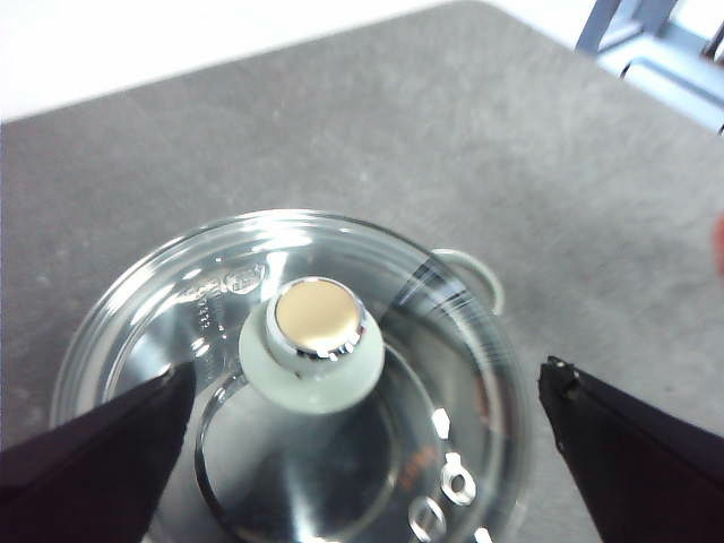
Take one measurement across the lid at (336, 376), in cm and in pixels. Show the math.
Physical span ≈ 24.8 cm
Edges: (60, 376), (516, 376)
Span in the image = 516 - 60 = 456 px
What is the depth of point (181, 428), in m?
0.120
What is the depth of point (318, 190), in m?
0.574
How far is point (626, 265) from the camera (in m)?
0.569
